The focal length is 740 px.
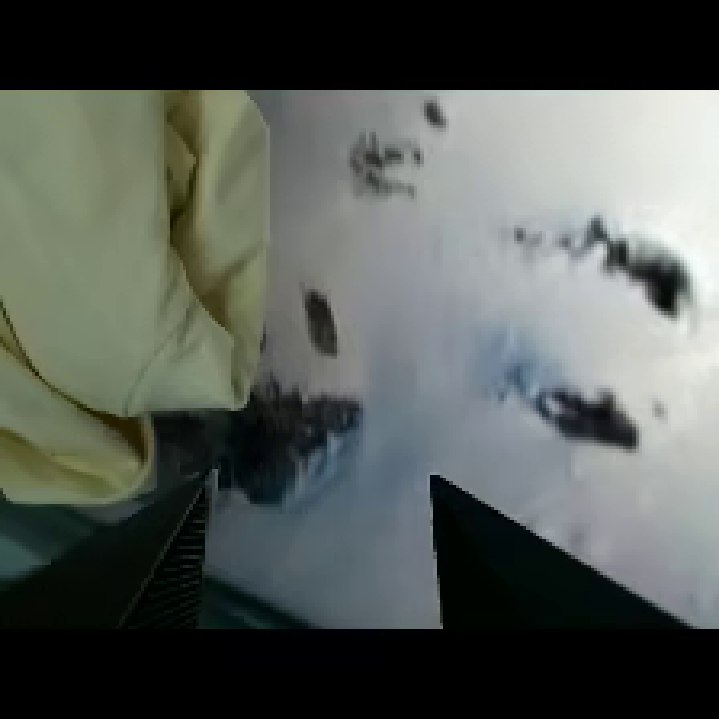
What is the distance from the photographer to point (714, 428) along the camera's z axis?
22.0cm

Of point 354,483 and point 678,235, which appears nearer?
point 678,235

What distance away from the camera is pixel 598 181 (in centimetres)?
22.8

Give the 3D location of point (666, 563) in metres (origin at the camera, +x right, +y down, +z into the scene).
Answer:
(0.114, 0.053, 0.238)

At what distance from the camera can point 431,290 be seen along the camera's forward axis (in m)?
0.277

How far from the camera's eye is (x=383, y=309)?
295 millimetres

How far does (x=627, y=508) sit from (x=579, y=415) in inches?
1.34

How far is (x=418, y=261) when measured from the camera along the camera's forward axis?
278mm

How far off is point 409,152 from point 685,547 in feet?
0.541

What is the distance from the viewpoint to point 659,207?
0.218m

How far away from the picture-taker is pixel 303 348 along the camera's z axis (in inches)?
12.97

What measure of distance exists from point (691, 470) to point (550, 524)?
5.4 centimetres

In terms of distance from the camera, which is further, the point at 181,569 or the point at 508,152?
the point at 508,152

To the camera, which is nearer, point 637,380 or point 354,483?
point 637,380

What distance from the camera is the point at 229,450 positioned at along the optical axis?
38.3 cm

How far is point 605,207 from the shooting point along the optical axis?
0.750ft

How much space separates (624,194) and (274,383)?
176 millimetres

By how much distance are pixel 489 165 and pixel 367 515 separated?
155 millimetres

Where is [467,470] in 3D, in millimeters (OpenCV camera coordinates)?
(60, 27, 284)

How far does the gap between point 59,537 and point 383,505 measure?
281mm

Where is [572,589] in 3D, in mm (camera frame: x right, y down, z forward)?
(47, 34, 133)
